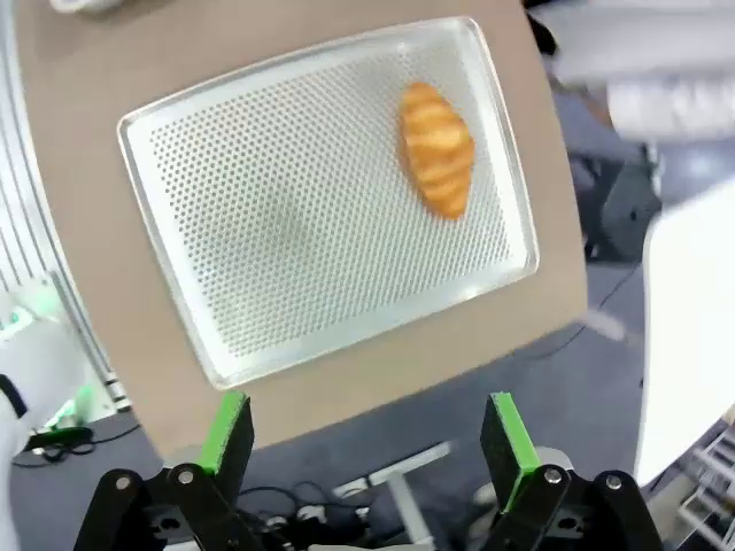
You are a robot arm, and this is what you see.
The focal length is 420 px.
[request] i need the depth for pixel (322, 147)
(in inches) A rough figure will do.
[reply] The camera is 16in from pixel (322, 147).
[request] In terms of distance to the camera, which is greater: pixel (532, 131) or pixel (564, 530)?
[reply] Pixel (532, 131), I'd say.
[request] which one closer to camera, pixel (558, 358) or pixel (106, 535)?
[reply] Pixel (106, 535) is in front.
[request] Is pixel (389, 416) nearer the camera than pixel (16, 203), or is it the reverse?
[reply] Should be pixel (16, 203).
[request] Work out how far pixel (564, 530) is from pixel (322, 147). (in inches) A rough figure will do.
[reply] Roughly 16in.
